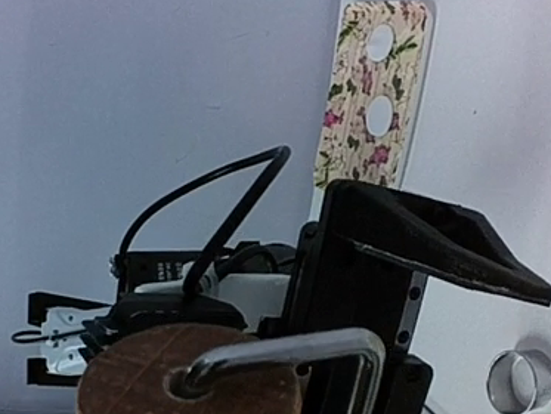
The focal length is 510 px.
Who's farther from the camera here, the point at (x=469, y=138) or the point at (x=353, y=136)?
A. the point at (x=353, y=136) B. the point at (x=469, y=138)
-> A
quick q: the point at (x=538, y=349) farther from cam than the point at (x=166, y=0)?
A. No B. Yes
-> A
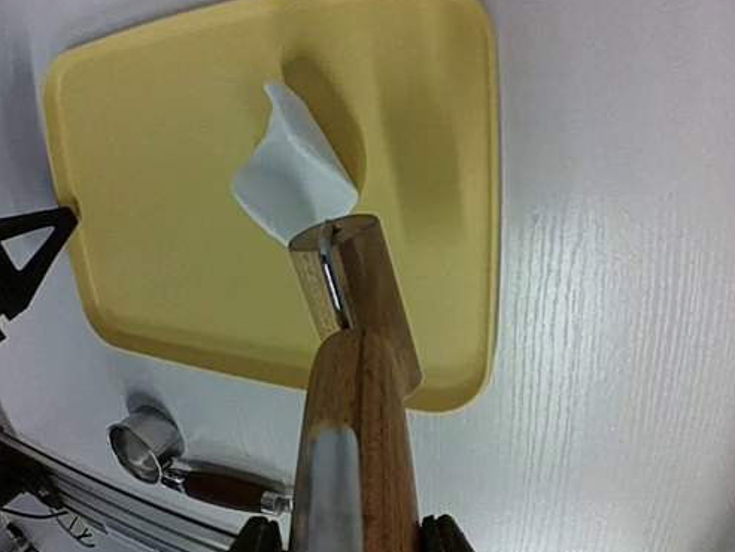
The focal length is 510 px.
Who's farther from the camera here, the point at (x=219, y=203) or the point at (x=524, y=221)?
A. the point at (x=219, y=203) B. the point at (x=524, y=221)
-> A
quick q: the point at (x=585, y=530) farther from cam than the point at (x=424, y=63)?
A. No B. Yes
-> B
